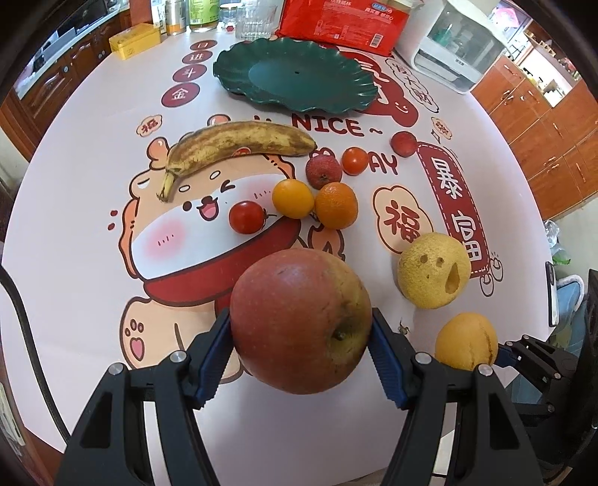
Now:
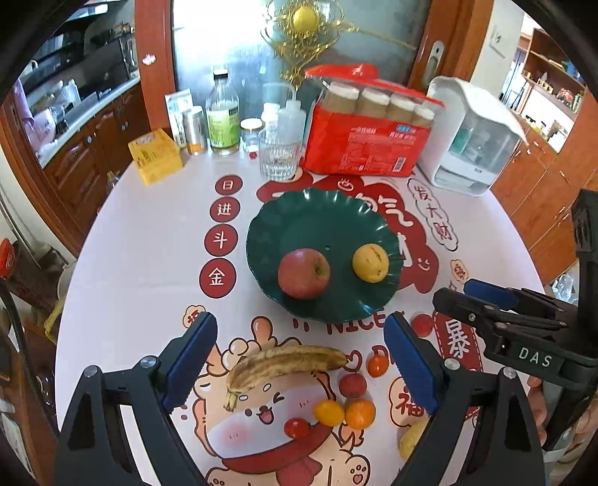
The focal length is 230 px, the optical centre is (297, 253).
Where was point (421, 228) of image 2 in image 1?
[398, 86]
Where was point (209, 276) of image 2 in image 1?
[172, 94]
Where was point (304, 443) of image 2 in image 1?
[259, 247]
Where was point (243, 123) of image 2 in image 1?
[223, 5]
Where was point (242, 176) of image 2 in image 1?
[218, 40]
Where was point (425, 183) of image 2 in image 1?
[404, 65]
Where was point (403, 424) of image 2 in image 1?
[397, 249]
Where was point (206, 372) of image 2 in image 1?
[148, 168]
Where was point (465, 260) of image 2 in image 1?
[447, 123]
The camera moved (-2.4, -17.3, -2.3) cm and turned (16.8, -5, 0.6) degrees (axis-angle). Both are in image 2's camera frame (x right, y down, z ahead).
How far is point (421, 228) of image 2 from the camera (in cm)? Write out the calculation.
In image 1: (398, 86)
Lens distortion: too large to triangulate
Estimated depth ~ 42.0 cm
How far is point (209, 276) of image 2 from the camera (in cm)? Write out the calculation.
In image 1: (172, 94)
Lens distortion: too large to triangulate
Estimated depth ~ 31.5 cm
